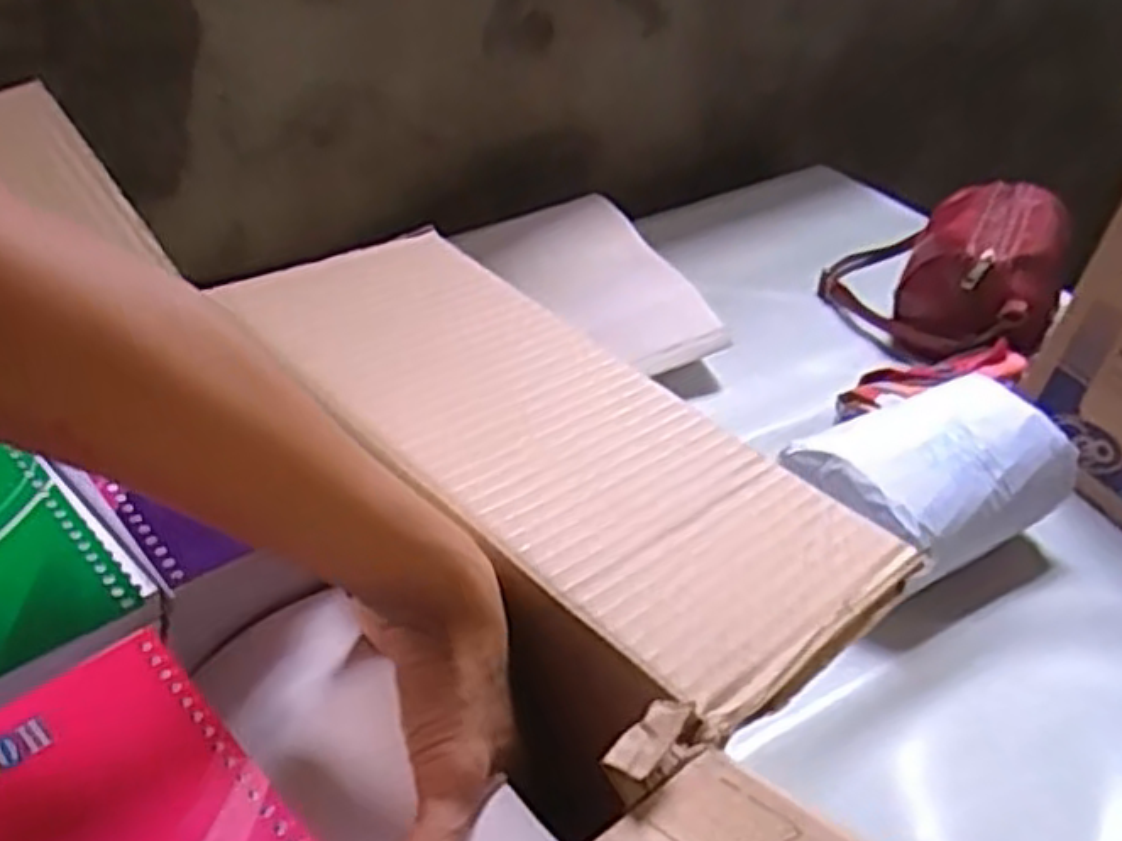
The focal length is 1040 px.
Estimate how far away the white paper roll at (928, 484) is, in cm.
76.4
